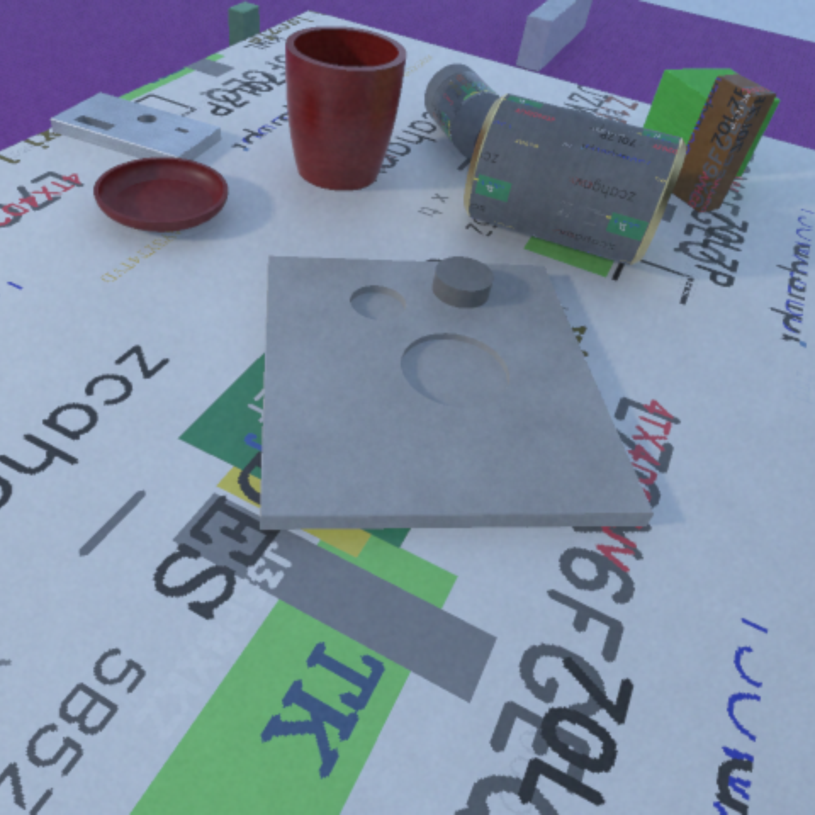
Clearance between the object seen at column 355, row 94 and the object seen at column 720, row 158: 7.9 in
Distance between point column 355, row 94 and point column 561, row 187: 5.1 in
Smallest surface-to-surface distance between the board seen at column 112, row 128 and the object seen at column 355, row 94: 2.3 in
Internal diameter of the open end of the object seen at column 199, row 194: 2.8 in
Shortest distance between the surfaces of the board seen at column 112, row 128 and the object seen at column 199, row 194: 0.4 in
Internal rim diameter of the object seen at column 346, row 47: 2.5 in
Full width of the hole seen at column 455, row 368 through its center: 2.1 in
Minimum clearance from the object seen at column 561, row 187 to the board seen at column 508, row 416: 0.9 in
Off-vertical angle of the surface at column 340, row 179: 13°
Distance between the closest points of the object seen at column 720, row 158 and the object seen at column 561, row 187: 2.3 in
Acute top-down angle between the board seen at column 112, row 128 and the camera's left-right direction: 20°
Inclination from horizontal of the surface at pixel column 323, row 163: 79°
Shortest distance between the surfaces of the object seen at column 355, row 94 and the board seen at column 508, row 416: 3.4 in
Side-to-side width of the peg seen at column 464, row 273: 1.2 in
